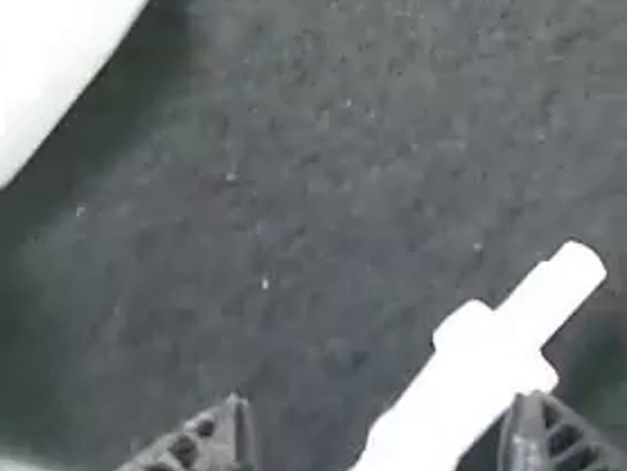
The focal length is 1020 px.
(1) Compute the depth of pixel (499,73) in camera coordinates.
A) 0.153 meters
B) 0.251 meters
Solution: A)
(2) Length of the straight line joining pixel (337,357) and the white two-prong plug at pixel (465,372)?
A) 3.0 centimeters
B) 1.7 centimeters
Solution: A)
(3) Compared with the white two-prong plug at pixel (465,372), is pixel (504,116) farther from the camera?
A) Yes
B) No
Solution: A)
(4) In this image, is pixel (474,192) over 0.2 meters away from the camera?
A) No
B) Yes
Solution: A)
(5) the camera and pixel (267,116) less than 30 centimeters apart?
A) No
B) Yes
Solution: B)
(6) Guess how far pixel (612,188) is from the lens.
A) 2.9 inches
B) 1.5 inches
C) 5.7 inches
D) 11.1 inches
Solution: C)
